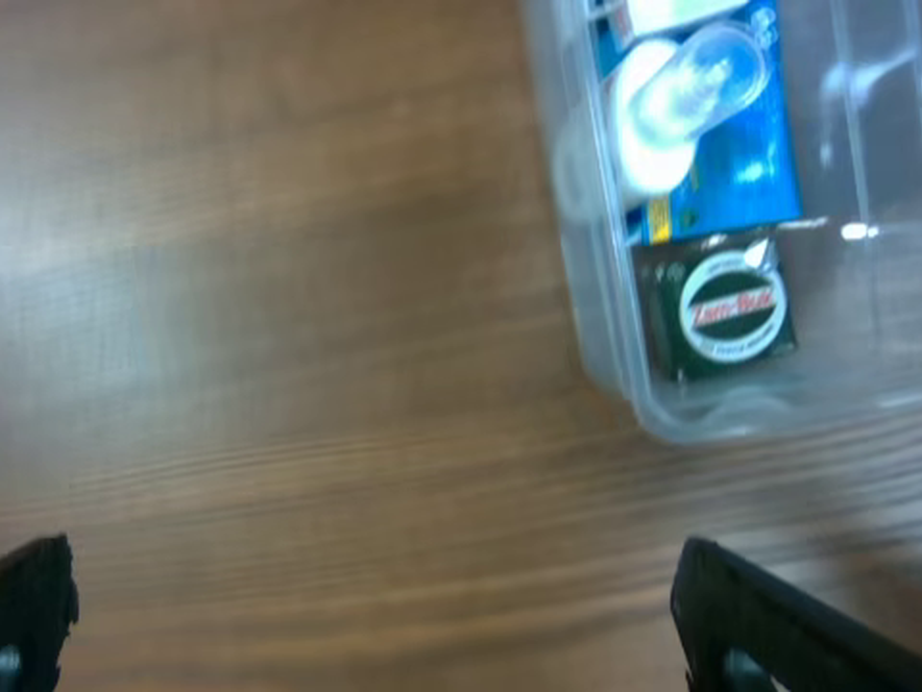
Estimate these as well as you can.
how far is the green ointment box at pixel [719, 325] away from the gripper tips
Something like 29.3 cm.
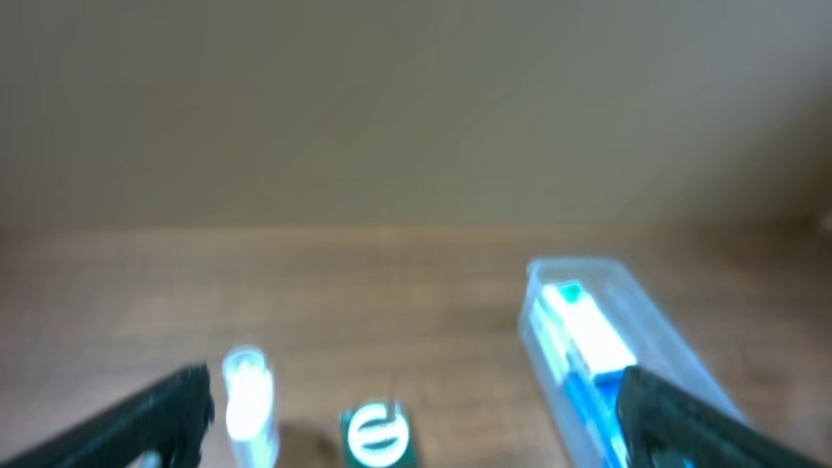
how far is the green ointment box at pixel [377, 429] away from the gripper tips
Something like 33.1 cm.
